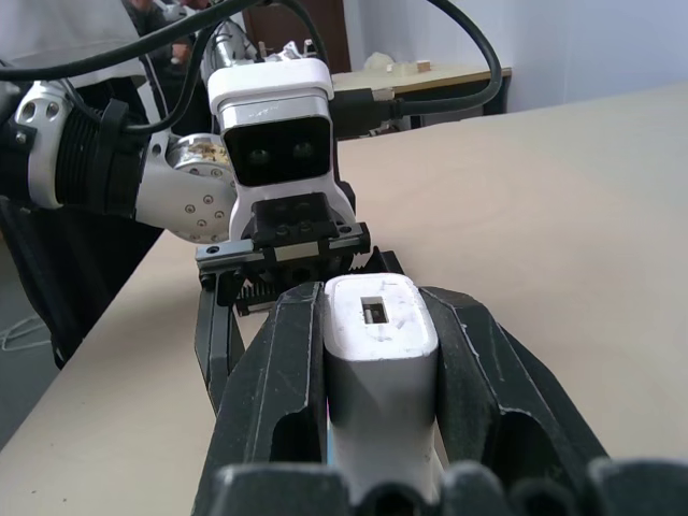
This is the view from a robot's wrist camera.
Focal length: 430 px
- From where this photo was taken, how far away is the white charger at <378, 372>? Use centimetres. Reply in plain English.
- The range from the camera to the white charger at <378, 372> is 7.5 centimetres.
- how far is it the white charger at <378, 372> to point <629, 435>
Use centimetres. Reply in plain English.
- The estimated distance from point <629, 435> to the white charger at <378, 372> is 14.4 centimetres.
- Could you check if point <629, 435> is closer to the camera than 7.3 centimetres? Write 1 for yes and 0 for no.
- 0
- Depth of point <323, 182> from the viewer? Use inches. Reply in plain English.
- The camera sees point <323, 182> at a depth of 7.6 inches.
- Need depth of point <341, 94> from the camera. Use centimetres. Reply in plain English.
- Point <341, 94> sits 17.8 centimetres from the camera.
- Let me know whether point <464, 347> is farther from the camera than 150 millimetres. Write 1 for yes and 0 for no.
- 0
